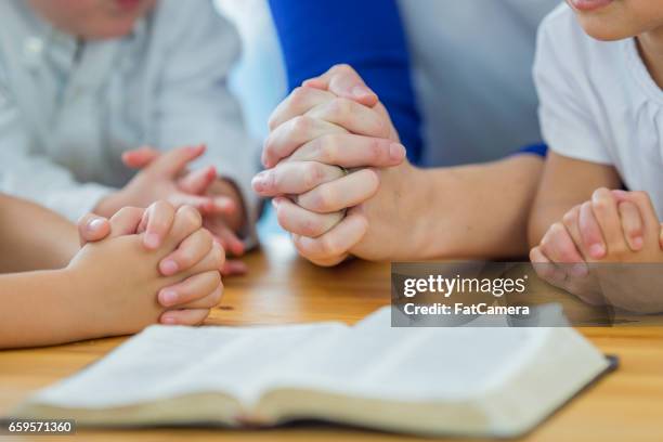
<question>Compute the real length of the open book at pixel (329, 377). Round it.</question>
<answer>29 cm</answer>
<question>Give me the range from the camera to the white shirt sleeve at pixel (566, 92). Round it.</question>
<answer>120 cm</answer>
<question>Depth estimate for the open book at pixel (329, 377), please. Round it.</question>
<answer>81 cm</answer>
